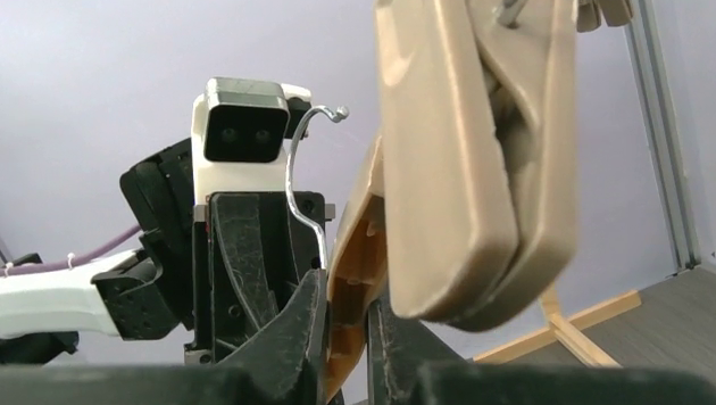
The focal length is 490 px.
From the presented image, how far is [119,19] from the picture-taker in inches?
27.22

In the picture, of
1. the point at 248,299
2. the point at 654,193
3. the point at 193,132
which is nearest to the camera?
the point at 248,299

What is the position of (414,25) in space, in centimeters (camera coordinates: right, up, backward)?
(0.9, 2.9, -8.2)

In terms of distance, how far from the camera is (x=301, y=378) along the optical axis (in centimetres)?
7.0

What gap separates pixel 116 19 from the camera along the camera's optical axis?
2.267ft

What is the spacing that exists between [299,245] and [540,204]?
0.672 feet

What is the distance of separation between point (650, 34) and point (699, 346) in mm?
445

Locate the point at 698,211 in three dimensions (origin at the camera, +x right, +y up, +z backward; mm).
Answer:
(543, -14, -777)

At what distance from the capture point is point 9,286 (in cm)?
42.6

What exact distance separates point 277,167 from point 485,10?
0.22 m

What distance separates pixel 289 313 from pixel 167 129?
2.259 feet

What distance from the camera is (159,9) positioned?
0.69 m

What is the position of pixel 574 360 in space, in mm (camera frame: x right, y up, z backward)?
(304, -221, -677)

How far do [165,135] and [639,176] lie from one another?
2.467ft

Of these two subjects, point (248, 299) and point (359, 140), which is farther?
point (359, 140)

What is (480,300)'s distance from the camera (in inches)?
2.42

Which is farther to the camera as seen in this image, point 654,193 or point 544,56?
point 654,193

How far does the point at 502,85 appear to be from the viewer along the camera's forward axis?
0.231ft

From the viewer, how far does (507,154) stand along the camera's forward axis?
6.6cm

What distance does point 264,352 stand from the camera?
3.27 inches

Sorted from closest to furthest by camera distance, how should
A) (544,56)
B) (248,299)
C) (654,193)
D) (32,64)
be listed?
(544,56) < (248,299) < (32,64) < (654,193)

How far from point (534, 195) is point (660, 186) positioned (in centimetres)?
88.8

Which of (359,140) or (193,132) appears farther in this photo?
(359,140)
